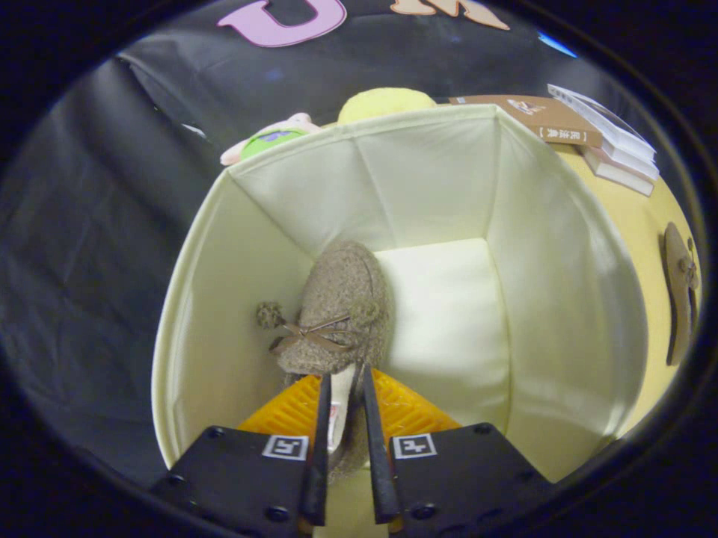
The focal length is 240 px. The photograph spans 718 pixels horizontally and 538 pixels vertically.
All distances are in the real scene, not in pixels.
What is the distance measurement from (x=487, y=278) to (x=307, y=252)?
18.4cm

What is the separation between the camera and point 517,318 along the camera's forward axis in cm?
16.4

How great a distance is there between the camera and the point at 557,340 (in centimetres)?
9.9

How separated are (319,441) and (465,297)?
18.8 cm

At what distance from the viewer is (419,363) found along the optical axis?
20.5 centimetres

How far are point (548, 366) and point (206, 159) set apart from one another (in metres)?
0.904

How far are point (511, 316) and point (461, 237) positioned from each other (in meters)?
0.100

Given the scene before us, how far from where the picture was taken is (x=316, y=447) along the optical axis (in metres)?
0.060

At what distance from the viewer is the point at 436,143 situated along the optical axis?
13.3cm

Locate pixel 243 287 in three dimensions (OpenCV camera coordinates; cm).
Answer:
(-8.1, 1.4, 15.9)

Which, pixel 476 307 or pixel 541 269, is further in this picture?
pixel 476 307

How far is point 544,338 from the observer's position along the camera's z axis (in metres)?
0.116

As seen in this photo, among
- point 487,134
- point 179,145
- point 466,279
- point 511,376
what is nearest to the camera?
point 487,134

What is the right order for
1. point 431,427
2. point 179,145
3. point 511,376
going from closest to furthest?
point 431,427, point 511,376, point 179,145

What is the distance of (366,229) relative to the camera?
0.226 meters

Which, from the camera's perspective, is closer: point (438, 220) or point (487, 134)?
point (487, 134)

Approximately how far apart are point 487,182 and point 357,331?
0.161 m

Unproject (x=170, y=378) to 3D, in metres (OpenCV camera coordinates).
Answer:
(-0.099, 0.065, 0.087)

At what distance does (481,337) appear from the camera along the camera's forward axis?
193 millimetres

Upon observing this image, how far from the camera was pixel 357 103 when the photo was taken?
0.287 metres

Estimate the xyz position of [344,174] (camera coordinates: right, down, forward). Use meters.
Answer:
(-0.010, -0.077, 0.163)

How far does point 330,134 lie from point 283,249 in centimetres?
12.6

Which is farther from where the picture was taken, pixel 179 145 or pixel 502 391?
pixel 179 145
